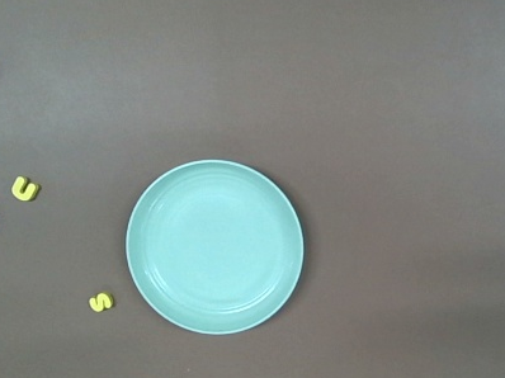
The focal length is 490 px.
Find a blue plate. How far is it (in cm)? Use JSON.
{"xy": [216, 247], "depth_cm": 56.8}
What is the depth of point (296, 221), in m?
0.540
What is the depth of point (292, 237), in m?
0.550
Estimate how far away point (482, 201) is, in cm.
56.1
